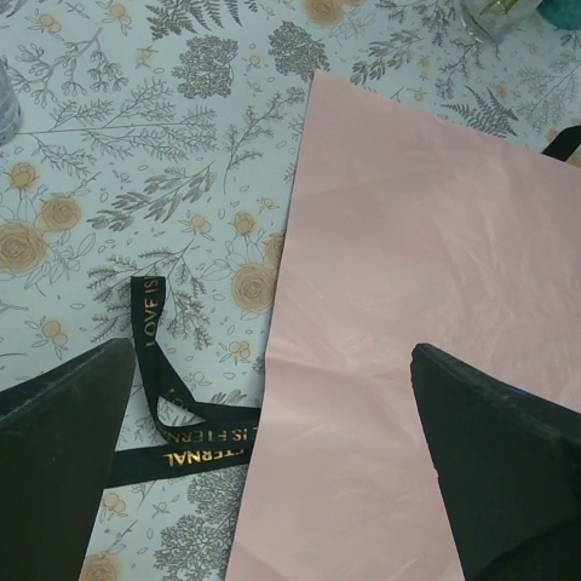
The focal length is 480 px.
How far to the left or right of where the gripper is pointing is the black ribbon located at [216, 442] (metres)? Left 0.042 metres
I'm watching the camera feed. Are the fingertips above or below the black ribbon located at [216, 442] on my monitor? Above
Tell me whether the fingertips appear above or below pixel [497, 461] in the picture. Above
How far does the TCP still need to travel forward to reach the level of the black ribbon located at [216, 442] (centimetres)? 5.6 centimetres
